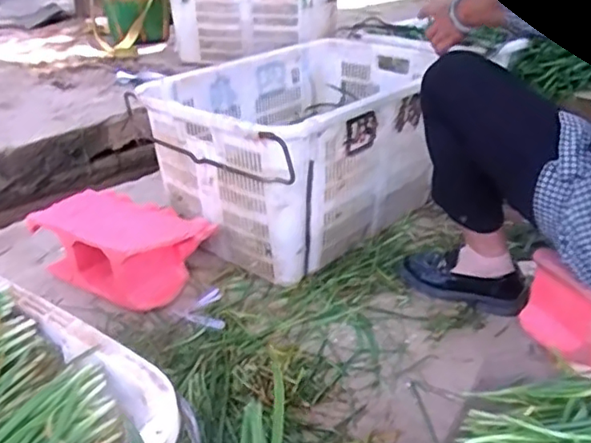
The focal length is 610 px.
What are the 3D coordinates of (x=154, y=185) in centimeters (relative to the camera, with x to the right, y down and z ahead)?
(-39.1, -10.1, 168.5)

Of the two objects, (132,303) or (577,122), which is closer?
(577,122)

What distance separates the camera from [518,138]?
1.042 m

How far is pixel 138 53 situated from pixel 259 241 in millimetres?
1675

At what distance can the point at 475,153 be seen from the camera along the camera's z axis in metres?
1.067

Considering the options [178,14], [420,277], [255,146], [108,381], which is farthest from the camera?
[178,14]

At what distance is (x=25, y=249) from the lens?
144.0 cm

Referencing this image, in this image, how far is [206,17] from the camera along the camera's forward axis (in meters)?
2.328

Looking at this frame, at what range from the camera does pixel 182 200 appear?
52.83 inches

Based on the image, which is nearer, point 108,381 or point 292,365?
point 108,381

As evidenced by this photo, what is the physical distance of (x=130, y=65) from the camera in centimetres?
251.4

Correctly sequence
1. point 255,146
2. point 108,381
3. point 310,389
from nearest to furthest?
1. point 108,381
2. point 310,389
3. point 255,146

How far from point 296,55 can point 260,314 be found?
0.759 meters

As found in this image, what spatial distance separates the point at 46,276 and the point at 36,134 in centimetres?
71.7

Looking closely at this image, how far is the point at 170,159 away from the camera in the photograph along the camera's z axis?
130.8 cm

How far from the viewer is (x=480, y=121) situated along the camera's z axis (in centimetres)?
103.9

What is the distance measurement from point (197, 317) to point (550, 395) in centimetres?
68.2

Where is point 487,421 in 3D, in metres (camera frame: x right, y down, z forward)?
(0.192, 0.201, 0.611)

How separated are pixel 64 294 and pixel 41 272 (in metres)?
0.133

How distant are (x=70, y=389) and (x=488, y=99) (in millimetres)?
793

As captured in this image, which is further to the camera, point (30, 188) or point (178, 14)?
point (178, 14)

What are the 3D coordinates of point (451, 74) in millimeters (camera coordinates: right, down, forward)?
(254, -240, 994)

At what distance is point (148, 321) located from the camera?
1.173 meters
